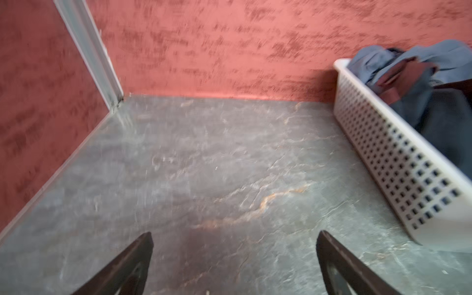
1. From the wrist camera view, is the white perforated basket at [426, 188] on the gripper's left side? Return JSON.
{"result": false}
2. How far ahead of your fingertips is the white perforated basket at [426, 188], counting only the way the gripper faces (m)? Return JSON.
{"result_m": 0.075}
